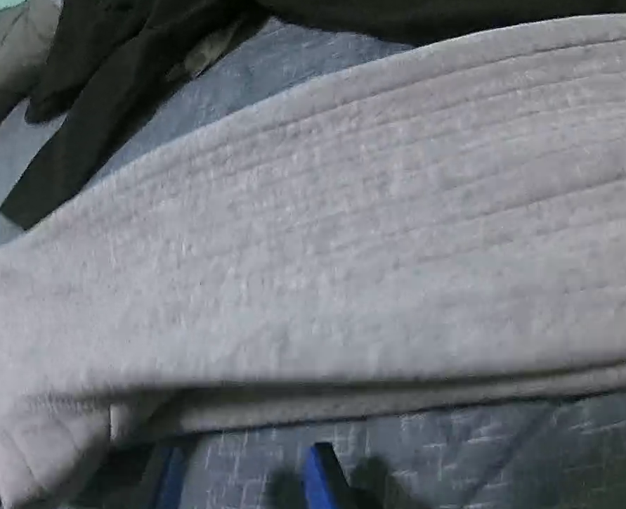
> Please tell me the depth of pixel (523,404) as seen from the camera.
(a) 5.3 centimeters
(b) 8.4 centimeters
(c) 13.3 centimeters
(c) 13.3 centimeters
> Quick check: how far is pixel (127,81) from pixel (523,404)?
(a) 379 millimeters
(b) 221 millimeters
(a) 379 millimeters
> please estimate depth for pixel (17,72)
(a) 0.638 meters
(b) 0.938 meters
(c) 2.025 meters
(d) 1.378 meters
(a) 0.638 meters
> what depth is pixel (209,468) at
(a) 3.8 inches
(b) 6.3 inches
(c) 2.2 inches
(b) 6.3 inches
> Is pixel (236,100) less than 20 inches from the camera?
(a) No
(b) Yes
(b) Yes
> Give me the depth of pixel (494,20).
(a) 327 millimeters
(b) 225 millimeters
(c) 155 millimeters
(b) 225 millimeters
